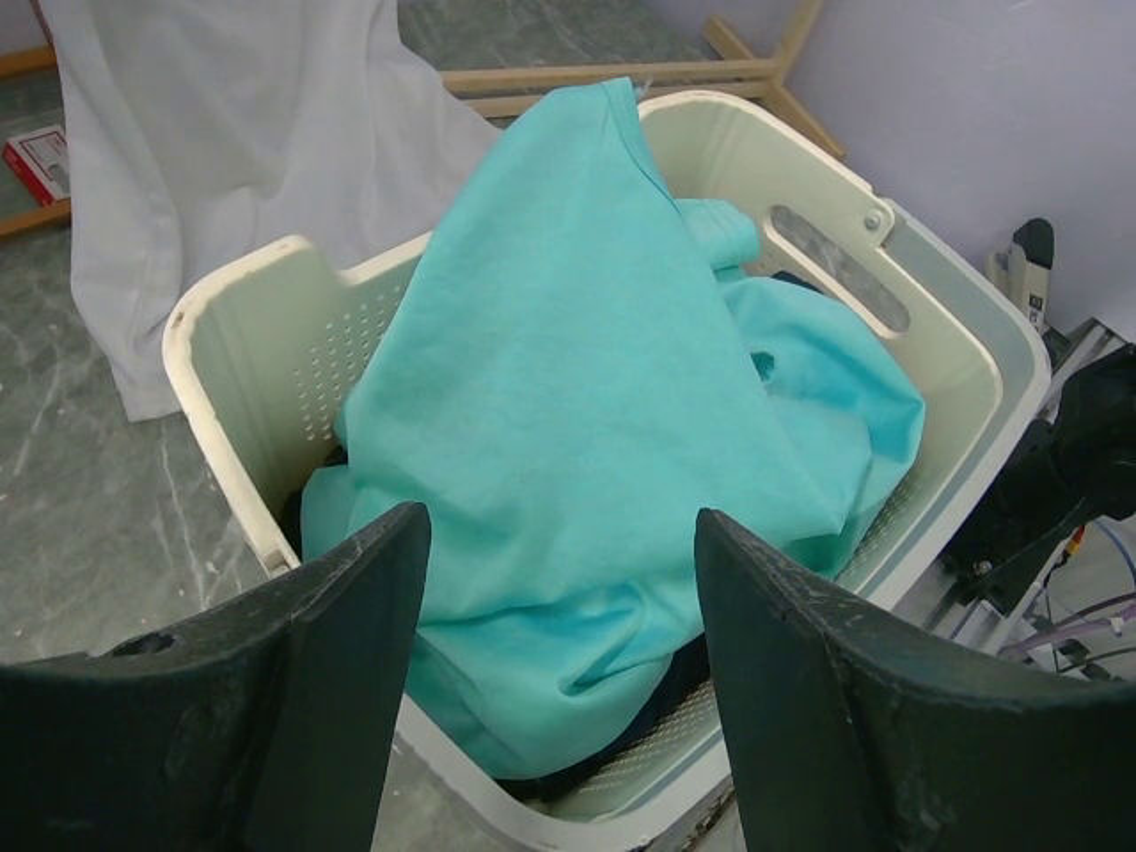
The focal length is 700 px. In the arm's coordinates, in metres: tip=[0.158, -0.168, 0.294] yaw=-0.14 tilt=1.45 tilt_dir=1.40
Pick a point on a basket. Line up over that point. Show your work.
Basket: at (270, 341)
Where the gripper would land: (472, 701)
Error right in the picture ≈ -0.109 m
Error up in the picture ≈ 0.136 m
Picture right, in the arm's axes = (cos(yaw), sin(yaw)) = (cos(-0.14), sin(-0.14)) = (0.990, -0.140)
Picture up, in the arm's axes = (-sin(yaw), cos(yaw)) = (0.140, 0.990)
Move = error right × picture right + error up × picture up = -0.109 × (0.990, -0.140) + 0.136 × (0.140, 0.990) = (-0.089, 0.150) m
New position = tip + move = (0.158, -0.168) + (-0.089, 0.150) = (0.069, -0.018) m
Length of the move = √((-0.089)² + 0.150²) = 0.174 m
Already lined up (within 0.02 m)? 0.174 ≥ 0.02, so no
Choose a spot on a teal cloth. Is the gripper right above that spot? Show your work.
Teal cloth: at (561, 391)
Where the gripper would land: (472, 701)
Error right in the picture ≈ 0.025 m
Error up in the picture ≈ 0.127 m
Picture right, in the arm's axes = (cos(yaw), sin(yaw)) = (cos(-0.14), sin(-0.14)) = (0.990, -0.140)
Picture up, in the arm's axes = (-sin(yaw), cos(yaw)) = (0.140, 0.990)
Move = error right × picture right + error up × picture up = 0.025 × (0.990, -0.140) + 0.127 × (0.140, 0.990) = (0.043, 0.122) m
New position = tip + move = (0.158, -0.168) + (0.043, 0.122) = (0.201, -0.046) m
Length of the move = √(0.043² + 0.122²) = 0.129 m
Lined up (within 0.02 m)? 0.129 ≥ 0.02, so no
